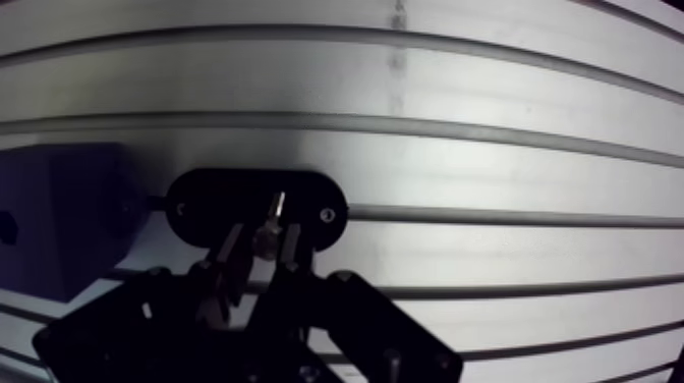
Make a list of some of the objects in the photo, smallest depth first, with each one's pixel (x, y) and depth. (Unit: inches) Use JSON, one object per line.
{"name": "dark blue box", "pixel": [70, 213], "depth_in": 6.4}
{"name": "black oval plate", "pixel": [203, 205], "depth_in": 8.1}

